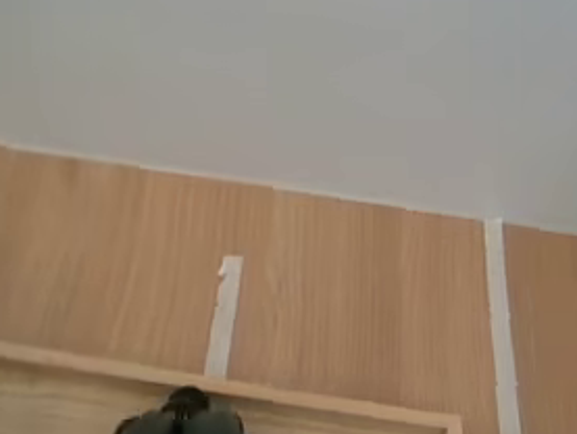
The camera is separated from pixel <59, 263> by 46.8 centimetres.
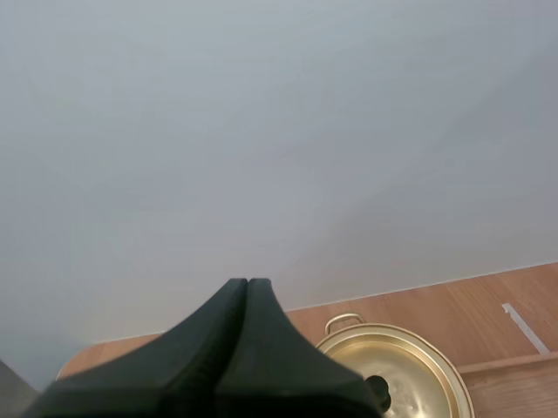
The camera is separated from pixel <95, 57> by 32.2 centimetres.
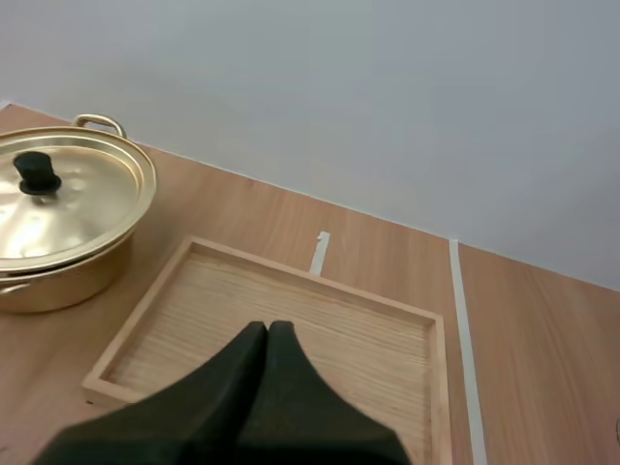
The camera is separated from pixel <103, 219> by 29.0 centimetres.
